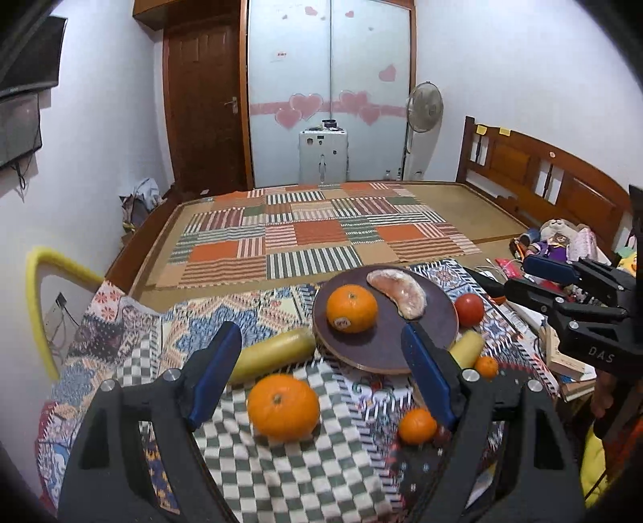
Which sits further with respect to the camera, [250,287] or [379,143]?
[379,143]

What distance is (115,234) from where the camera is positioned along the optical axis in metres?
1.266

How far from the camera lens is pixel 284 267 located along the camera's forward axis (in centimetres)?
73.5

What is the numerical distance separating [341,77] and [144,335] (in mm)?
2196

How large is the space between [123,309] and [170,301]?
0.162 meters

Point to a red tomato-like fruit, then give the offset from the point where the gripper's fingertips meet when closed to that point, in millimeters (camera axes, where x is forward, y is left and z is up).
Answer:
(470,309), offset (155, -201, -32)

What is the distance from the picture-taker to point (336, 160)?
171.8 centimetres

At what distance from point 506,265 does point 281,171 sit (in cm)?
186.2

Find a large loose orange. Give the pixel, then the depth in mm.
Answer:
[283,406], 178 mm

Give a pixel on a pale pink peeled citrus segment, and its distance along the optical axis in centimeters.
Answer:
(398,292), 33.9 centimeters

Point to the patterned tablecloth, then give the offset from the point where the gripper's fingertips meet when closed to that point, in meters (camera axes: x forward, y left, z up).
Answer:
(132, 334), offset (0.261, 0.401, -0.124)

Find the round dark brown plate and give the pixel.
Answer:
(386, 346)

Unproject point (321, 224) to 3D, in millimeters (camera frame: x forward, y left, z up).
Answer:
(960, 2, 135)

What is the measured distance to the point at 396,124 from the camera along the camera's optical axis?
199.6cm

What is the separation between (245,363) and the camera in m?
0.237

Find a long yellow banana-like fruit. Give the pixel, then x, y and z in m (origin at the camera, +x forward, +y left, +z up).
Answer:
(273,354), at (0.250, 0.052, -0.103)

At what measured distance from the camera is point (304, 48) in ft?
4.813

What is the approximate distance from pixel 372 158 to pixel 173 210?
5.775 ft

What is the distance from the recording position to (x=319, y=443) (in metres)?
0.189

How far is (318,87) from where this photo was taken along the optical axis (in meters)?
1.698

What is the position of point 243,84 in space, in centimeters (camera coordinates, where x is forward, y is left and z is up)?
(150.1, 61.4, 136.3)

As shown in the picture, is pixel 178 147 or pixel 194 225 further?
pixel 178 147
